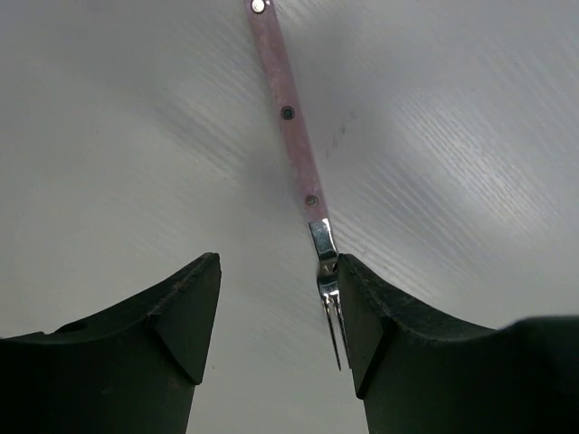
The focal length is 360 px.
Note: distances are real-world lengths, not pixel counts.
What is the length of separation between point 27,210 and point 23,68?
8.0 cm

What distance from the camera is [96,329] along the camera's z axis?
6.8 centimetres

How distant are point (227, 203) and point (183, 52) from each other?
3.07 inches

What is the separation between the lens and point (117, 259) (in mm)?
217

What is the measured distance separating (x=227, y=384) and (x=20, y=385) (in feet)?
0.27

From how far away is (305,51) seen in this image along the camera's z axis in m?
0.16

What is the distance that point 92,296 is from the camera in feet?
0.76

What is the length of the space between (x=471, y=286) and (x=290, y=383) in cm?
14.3

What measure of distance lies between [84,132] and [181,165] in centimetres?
5.2

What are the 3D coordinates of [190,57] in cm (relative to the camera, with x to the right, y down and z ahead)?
(-4.8, -7.7, 16.5)

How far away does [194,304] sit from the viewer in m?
0.09

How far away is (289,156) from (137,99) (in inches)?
3.17

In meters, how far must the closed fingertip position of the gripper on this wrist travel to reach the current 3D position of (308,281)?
0.07

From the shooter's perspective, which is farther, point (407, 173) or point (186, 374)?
point (407, 173)

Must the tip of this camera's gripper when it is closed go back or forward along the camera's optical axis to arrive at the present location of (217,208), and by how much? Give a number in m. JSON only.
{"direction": "forward", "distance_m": 0.049}

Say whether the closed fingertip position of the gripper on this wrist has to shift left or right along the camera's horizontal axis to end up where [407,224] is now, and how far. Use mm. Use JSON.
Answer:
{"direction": "right", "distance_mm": 70}

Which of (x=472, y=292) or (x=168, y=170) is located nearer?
(x=168, y=170)

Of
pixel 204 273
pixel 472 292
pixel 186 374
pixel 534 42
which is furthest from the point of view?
pixel 472 292

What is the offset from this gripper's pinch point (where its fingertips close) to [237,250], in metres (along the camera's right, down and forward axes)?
(-0.026, 0.000, 0.061)

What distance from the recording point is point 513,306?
219 millimetres

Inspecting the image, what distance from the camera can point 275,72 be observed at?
165 millimetres

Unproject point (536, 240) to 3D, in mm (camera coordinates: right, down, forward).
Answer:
(139, 11, 198)

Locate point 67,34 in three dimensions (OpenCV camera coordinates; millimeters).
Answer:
(-105, -87, 163)

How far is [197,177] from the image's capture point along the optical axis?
191 mm

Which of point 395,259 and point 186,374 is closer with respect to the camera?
point 186,374

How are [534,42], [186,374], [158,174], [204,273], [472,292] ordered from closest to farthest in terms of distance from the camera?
[186,374] → [204,273] → [534,42] → [158,174] → [472,292]

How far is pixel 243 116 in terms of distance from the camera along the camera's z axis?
17.6cm
